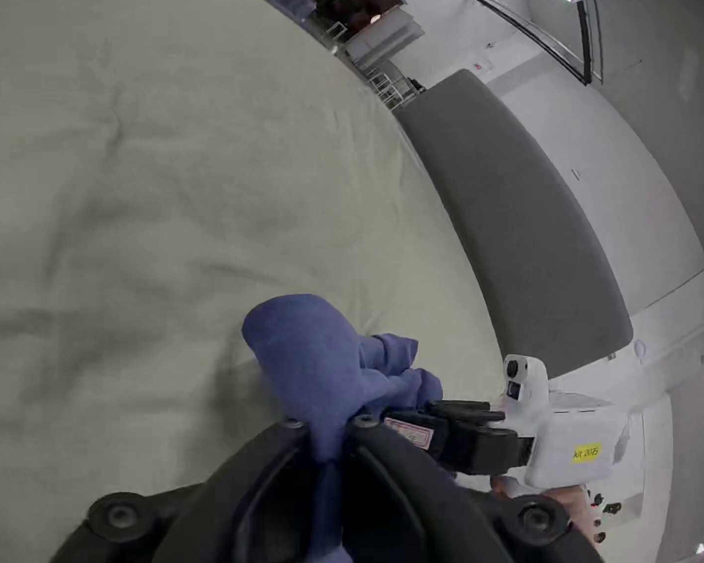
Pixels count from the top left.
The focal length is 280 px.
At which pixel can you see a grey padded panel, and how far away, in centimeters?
(515, 217), 95.0 centimeters
